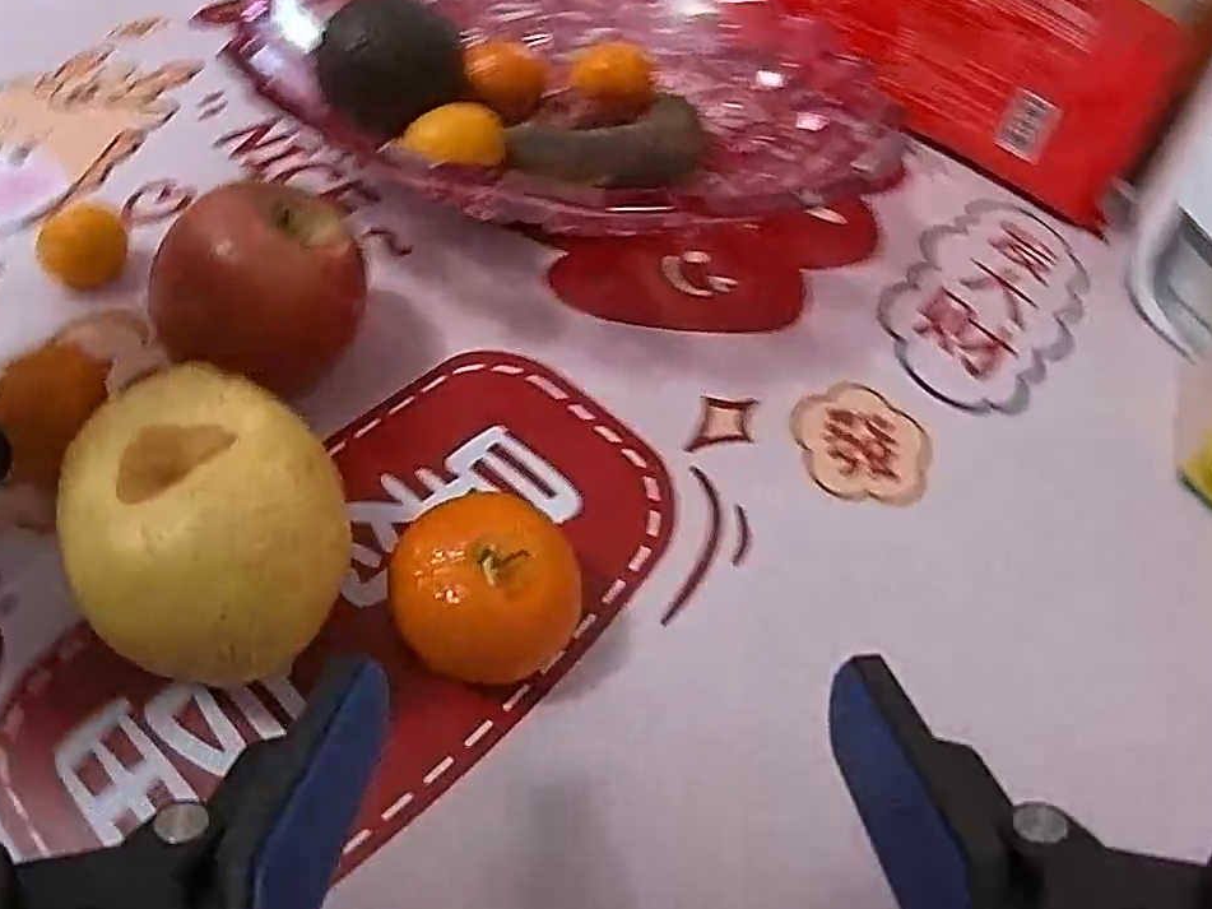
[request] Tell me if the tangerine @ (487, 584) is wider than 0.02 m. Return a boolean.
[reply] true
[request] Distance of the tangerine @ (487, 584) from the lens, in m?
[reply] 0.162
